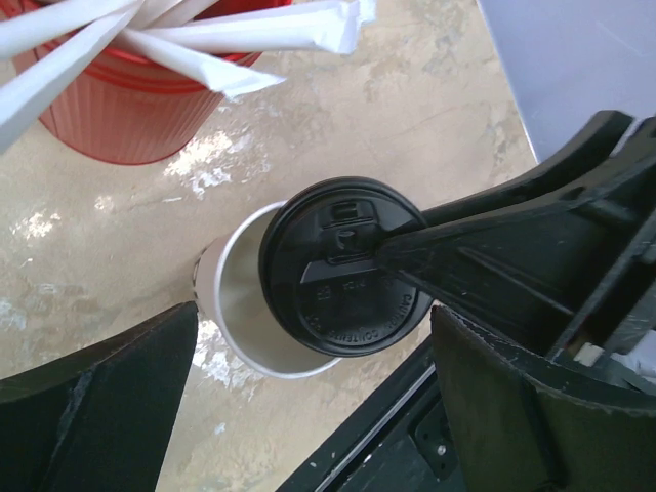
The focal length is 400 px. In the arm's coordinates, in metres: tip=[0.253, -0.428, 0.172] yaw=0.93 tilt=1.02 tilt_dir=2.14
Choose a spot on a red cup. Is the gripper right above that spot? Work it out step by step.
Red cup: pixel (128, 110)
Spot straight below the gripper: (271, 308)
Offset right in the picture: about -0.062 m
Offset up in the picture: about 0.083 m
Picture right, in the arm's axes = (cos(yaw), sin(yaw)) = (cos(0.93), sin(0.93)) = (0.598, 0.802)
Picture up, in the arm's axes = (-sin(yaw), cos(yaw)) = (-0.802, 0.598)
Move = offset right * picture right + offset up * picture up = -0.062 * (0.598, 0.802) + 0.083 * (-0.802, 0.598) = (-0.104, 0.000) m
Target = tip + move = (0.253, -0.428) + (-0.104, 0.000) = (0.149, -0.428) m
Length of the move = sqrt((-0.104)^2 + 0.000^2) = 0.104 m
Lined up (within 0.02 m)? 0.104 >= 0.02, so no
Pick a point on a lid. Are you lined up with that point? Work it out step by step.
Lid: pixel (342, 306)
Spot straight below the gripper: (271, 308)
Offset right in the picture: about 0.032 m
Offset up in the picture: about 0.001 m
Picture right, in the arm's axes = (cos(yaw), sin(yaw)) = (cos(0.93), sin(0.93)) = (0.598, 0.802)
Picture up, in the arm's axes = (-sin(yaw), cos(yaw)) = (-0.802, 0.598)
Move = offset right * picture right + offset up * picture up = 0.032 * (0.598, 0.802) + 0.001 * (-0.802, 0.598) = (0.018, 0.026) m
Target = tip + move = (0.253, -0.428) + (0.018, 0.026) = (0.271, -0.402) m
Length of the move = sqrt(0.018^2 + 0.026^2) = 0.032 m
Lined up (within 0.02 m)? 0.032 >= 0.02, so no
